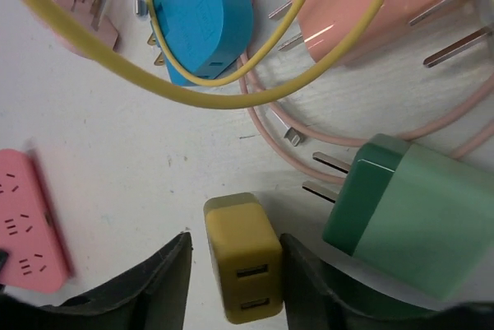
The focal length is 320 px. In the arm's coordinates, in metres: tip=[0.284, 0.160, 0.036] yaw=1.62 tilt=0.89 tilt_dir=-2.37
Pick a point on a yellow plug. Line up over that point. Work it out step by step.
Yellow plug: pixel (246, 248)
Spot straight below the gripper: (234, 241)
Offset right in the image: about 0.019 m
Offset up in the image: about 0.007 m, after correcting for the viewing angle (in raw pixels, the point is below the landing spot)
Image right, in the arm's axes = (cos(yaw), sin(yaw)) = (cos(1.62), sin(1.62)) = (-0.049, 0.999)
Image up, in the arm's axes = (-sin(yaw), cos(yaw)) = (-0.999, -0.049)
Move = offset right * image right + offset up * image up = 0.019 * (-0.049, 0.999) + 0.007 * (-0.999, -0.049) = (-0.008, 0.019) m
Goal = tip + move = (0.284, 0.160) + (-0.008, 0.019) = (0.276, 0.179) m
Length of the move = sqrt((-0.008)^2 + 0.019^2) = 0.021 m
Already lined up (within 0.02 m)? 0.021 >= 0.02, so no
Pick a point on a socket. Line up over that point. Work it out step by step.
Socket: pixel (9, 216)
Spot straight below the gripper: (234, 241)
Offset right in the image: about -0.274 m
Offset up in the image: about -0.037 m, after correcting for the viewing angle (in raw pixels, the point is above the landing spot)
Image right, in the arm's axes = (cos(yaw), sin(yaw)) = (cos(1.62), sin(1.62)) = (-0.049, 0.999)
Image up, in the arm's axes = (-sin(yaw), cos(yaw)) = (-0.999, -0.049)
Move = offset right * image right + offset up * image up = -0.274 * (-0.049, 0.999) + (-0.037) * (-0.999, -0.049) = (0.050, -0.272) m
Goal = tip + move = (0.284, 0.160) + (0.050, -0.272) = (0.334, -0.112) m
Length of the move = sqrt(0.050^2 + (-0.272)^2) = 0.277 m
Already lined up (within 0.02 m)? 0.277 >= 0.02, so no
